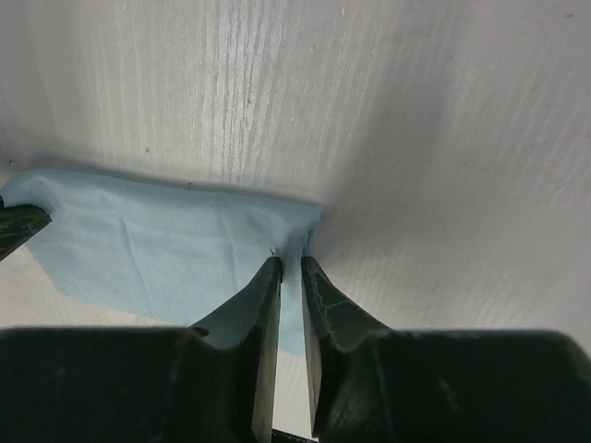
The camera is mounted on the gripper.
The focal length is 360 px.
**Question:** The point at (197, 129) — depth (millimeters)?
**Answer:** 130 mm

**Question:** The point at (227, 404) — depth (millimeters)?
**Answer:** 51 mm

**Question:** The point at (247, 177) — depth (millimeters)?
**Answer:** 136 mm

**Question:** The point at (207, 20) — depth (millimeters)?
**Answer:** 110 mm

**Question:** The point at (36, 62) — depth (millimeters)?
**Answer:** 129 mm

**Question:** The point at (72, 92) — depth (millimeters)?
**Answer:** 133 mm

